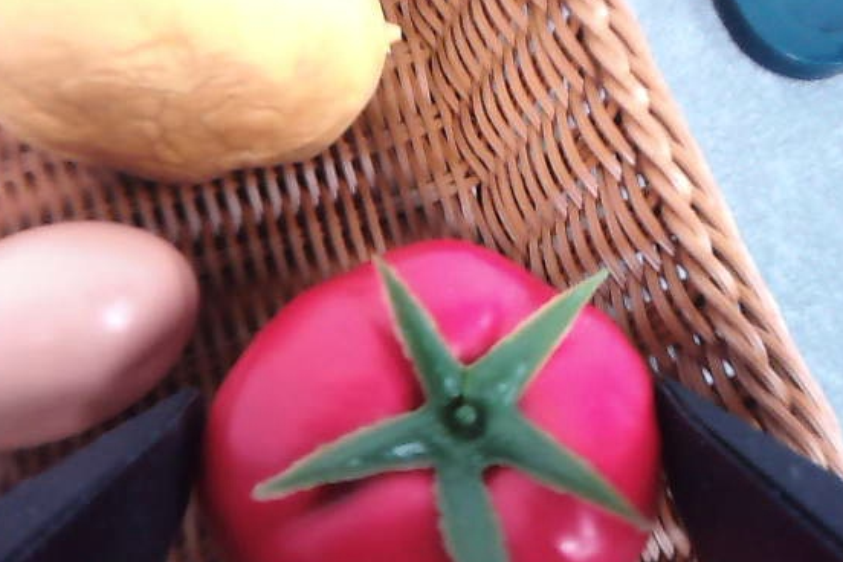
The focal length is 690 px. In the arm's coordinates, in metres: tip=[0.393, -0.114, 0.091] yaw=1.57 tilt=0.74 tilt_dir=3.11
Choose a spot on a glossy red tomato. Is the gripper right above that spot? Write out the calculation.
Glossy red tomato: at (315, 374)
Where the gripper would land: (437, 402)
Gap right in the picture ≈ -0.019 m
Gap up in the picture ≈ 0.001 m
Picture right, in the arm's axes = (cos(yaw), sin(yaw)) = (cos(1.57), sin(1.57)) = (0.001, 1.000)
Picture up, in the arm's axes = (-sin(yaw), cos(yaw)) = (-1.000, 0.001)
Move = gap right * picture right + gap up * picture up = -0.019 * (0.001, 1.000) + 0.001 * (-1.000, 0.001) = (-0.001, -0.019) m
Target = tip + move = (0.393, -0.114) + (-0.001, -0.019) = (0.392, -0.133) m
Distance to move = sqrt((-0.001)^2 + (-0.019)^2) = 0.019 m
Lined up (within 0.02 m)? 0.019 < 0.02, so yes
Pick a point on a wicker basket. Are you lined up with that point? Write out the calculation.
Wicker basket: at (573, 144)
Where the gripper would land: (437, 402)
Gap right in the picture ≈ 0.033 m
Gap up in the picture ≈ 0.060 m
Picture right, in the arm's axes = (cos(yaw), sin(yaw)) = (cos(1.57), sin(1.57)) = (0.001, 1.000)
Picture up, in the arm's axes = (-sin(yaw), cos(yaw)) = (-1.000, 0.001)
Move = gap right * picture right + gap up * picture up = 0.033 * (0.001, 1.000) + 0.060 * (-1.000, 0.001) = (-0.060, 0.033) m
Target = tip + move = (0.393, -0.114) + (-0.060, 0.033) = (0.333, -0.081) m
Distance to move = sqrt((-0.060)^2 + 0.033^2) = 0.068 m
Lined up (within 0.02 m)? 0.068 >= 0.02, so no
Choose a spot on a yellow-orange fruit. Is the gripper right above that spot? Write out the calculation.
Yellow-orange fruit: at (162, 22)
Where the gripper would land: (437, 402)
Gap right in the picture ≈ -0.053 m
Gap up in the picture ≈ 0.073 m
Picture right, in the arm's axes = (cos(yaw), sin(yaw)) = (cos(1.57), sin(1.57)) = (0.001, 1.000)
Picture up, in the arm's axes = (-sin(yaw), cos(yaw)) = (-1.000, 0.001)
Move = gap right * picture right + gap up * picture up = -0.053 * (0.001, 1.000) + 0.073 * (-1.000, 0.001) = (-0.073, -0.053) m
Target = tip + move = (0.393, -0.114) + (-0.073, -0.053) = (0.320, -0.167) m
Distance to move = sqrt((-0.073)^2 + (-0.053)^2) = 0.090 m
Lined up (within 0.02 m)? 0.090 >= 0.02, so no
